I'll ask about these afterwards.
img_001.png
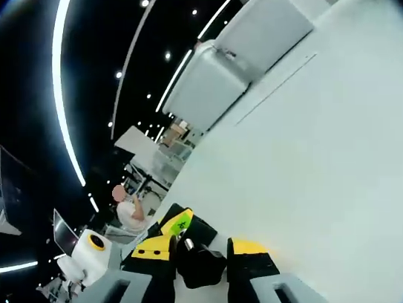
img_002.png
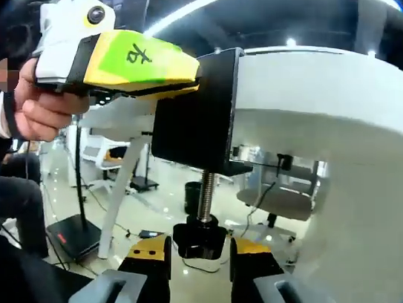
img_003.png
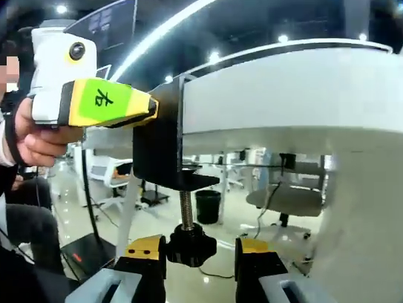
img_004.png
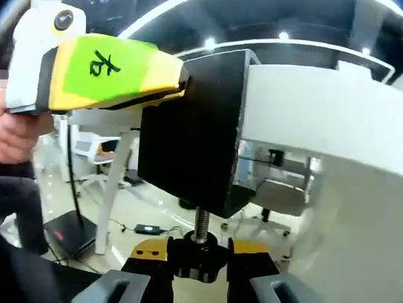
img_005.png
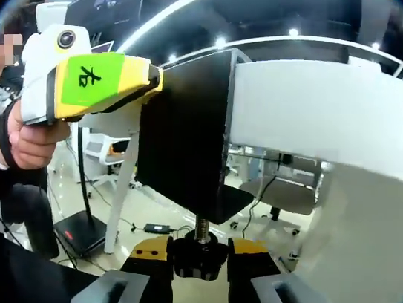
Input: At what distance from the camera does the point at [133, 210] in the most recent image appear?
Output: About 1235 mm
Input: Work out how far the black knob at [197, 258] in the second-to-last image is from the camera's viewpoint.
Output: About 81 mm
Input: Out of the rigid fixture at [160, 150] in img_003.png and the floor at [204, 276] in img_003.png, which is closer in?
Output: The rigid fixture
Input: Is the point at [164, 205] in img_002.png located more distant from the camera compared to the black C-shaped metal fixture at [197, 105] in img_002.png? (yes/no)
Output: Yes
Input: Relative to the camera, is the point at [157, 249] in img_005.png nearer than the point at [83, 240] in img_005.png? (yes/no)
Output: Yes
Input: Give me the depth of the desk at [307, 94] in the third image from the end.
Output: About 40 mm
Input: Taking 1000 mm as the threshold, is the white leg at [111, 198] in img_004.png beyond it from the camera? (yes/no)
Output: No
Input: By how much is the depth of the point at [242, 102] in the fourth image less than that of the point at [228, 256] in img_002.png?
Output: 813 mm
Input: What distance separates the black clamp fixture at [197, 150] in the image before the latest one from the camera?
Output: About 53 mm
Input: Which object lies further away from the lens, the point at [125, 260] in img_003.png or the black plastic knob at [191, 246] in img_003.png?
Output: The black plastic knob at [191, 246] in img_003.png
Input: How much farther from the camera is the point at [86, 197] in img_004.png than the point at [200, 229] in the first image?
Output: 1055 mm
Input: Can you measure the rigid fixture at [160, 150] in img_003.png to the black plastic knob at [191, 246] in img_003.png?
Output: About 66 mm
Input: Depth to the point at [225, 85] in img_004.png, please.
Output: About 48 mm
